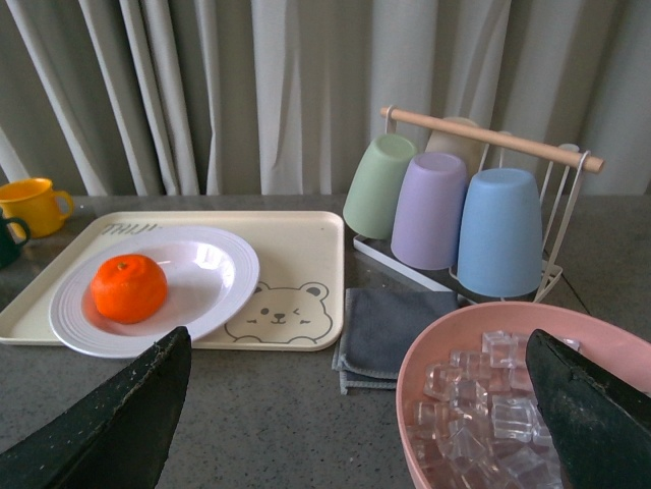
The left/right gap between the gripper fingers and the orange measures 8.0 in left.
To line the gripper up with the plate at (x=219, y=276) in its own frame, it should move 5.3 in left and 7.8 in down.
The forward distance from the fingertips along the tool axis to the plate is 12.7 in.
